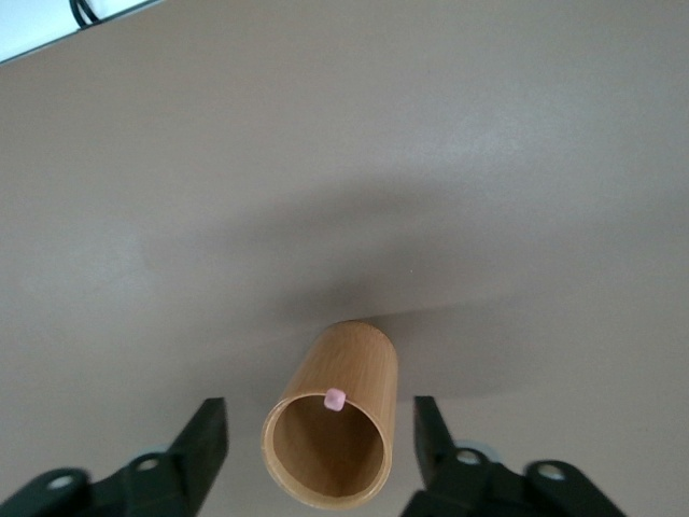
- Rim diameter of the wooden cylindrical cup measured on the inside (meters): 0.076
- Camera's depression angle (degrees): 76
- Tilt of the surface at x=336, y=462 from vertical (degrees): 1
